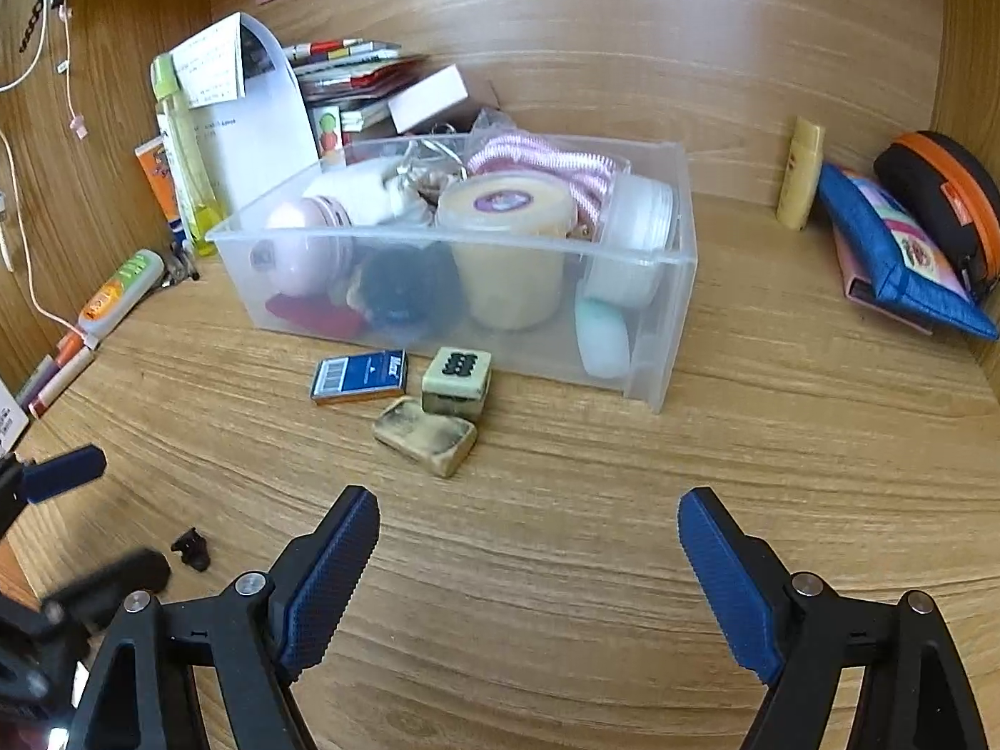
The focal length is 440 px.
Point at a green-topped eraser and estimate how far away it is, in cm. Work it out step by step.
Location: (457, 382)
Edges: (423, 375), (487, 390)
Apparent size = sqrt((487 - 423)**2 + (390 - 375)**2) = 66 px
Actual size ~ 2.8 cm
Distance = focal length * actual size / apparent size = 440 * 2.8 / 66 = 18.7 cm
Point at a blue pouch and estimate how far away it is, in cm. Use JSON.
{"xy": [891, 248], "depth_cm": 19.8}
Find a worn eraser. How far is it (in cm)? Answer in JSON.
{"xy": [425, 435], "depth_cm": 17.5}
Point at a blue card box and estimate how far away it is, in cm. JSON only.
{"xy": [359, 375], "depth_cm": 20.8}
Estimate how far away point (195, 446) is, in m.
0.185
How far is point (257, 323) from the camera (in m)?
0.248
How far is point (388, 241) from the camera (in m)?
0.170
